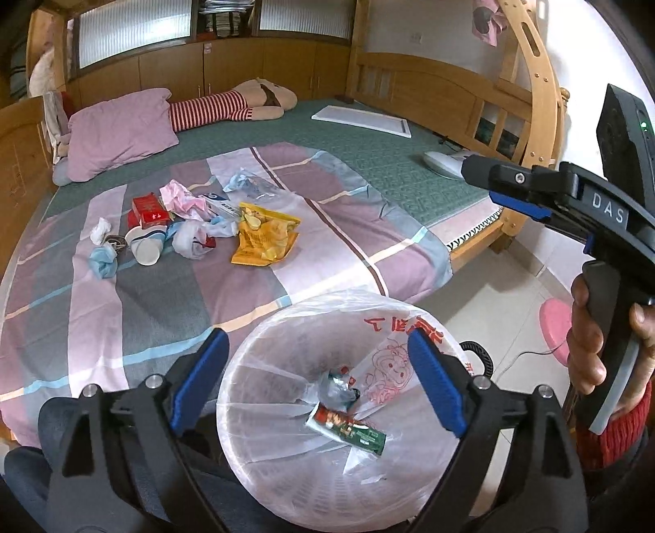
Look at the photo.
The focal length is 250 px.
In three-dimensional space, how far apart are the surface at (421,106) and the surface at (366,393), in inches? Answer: 58.6
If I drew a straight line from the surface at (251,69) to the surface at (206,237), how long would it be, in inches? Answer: 55.3
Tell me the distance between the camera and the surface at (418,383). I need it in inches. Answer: 11.6
